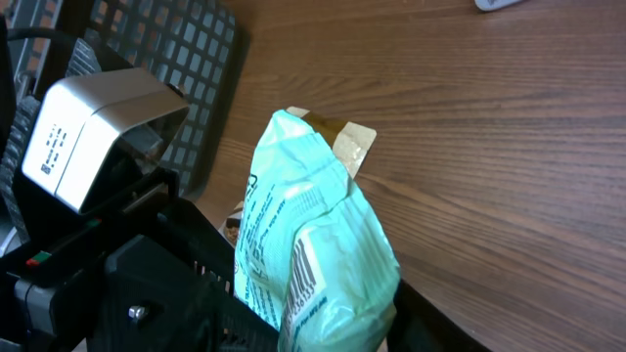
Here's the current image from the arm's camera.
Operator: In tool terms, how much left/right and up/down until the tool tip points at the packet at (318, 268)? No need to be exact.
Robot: right by 0.00 m / up by 0.02 m
